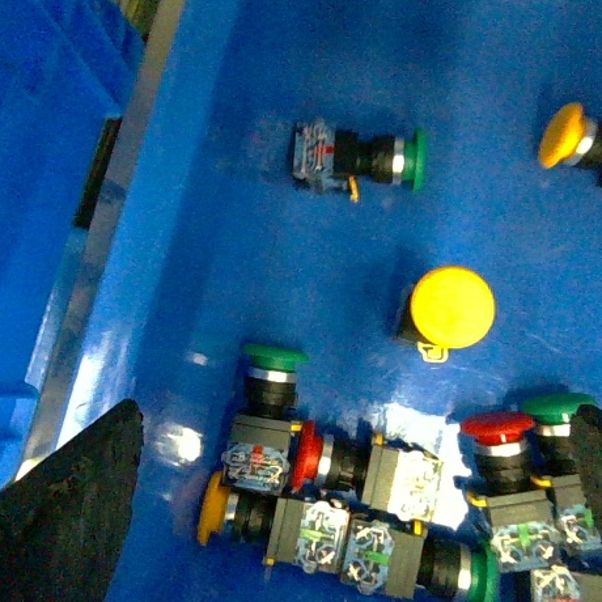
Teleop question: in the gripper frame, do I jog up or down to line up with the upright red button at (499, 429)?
down
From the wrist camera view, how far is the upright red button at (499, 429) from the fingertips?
about 18.2 cm
